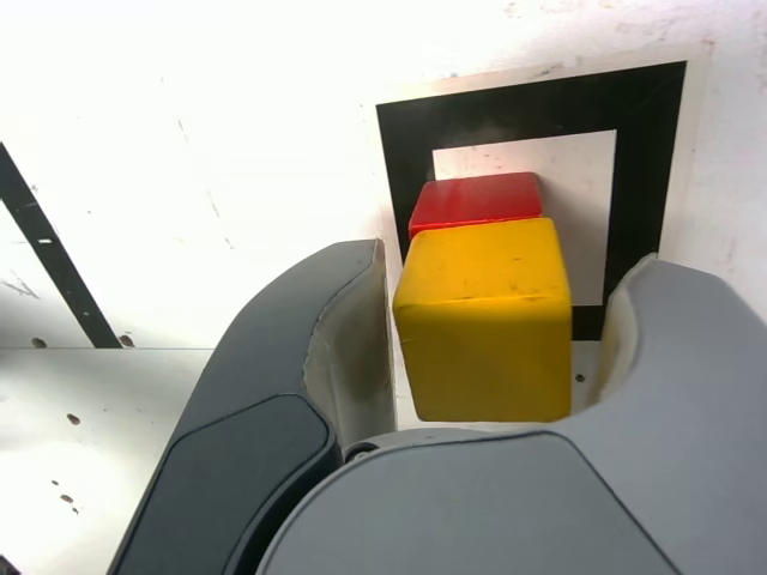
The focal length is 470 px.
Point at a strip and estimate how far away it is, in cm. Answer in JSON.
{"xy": [35, 238], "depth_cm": 23.4}
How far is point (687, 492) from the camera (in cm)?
5.3
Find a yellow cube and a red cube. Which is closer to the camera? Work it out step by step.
Yellow cube: at (485, 318), depth: about 10.8 cm
Red cube: at (475, 200), depth: about 15.0 cm
Depths: 10.8 < 15.0
Closer: yellow cube
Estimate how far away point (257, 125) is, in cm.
17.8
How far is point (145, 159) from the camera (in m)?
0.20
